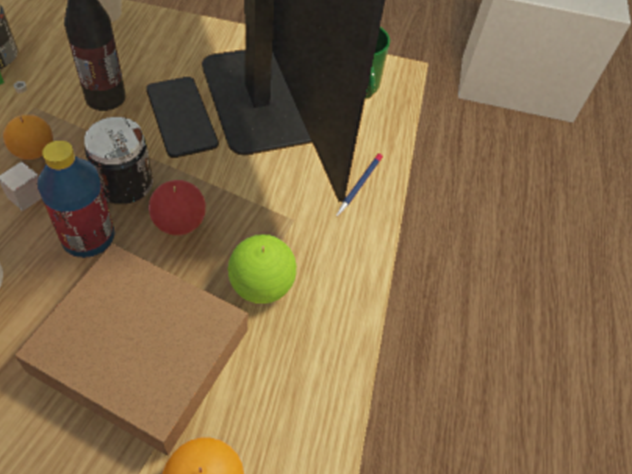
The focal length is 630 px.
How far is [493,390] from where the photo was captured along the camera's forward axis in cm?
150.8

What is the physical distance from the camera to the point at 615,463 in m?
1.438

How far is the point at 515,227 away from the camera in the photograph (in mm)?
1785

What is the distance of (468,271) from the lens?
1.688m

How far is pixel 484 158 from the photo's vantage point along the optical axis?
192.4cm

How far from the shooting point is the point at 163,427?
0.625 metres

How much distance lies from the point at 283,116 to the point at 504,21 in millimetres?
1147

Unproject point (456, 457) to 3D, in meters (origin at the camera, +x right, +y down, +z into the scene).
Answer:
(0.307, 0.482, 1.414)

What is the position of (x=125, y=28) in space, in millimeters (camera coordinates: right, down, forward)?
(-317, -347, 1023)

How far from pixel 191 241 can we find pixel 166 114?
0.732 feet

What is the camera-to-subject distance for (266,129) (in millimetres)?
910

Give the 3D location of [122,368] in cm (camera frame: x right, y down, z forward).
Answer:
(-19.9, 13.4, 65.4)

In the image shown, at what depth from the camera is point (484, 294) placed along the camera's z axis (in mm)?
1652

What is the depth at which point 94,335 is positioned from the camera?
0.671 meters
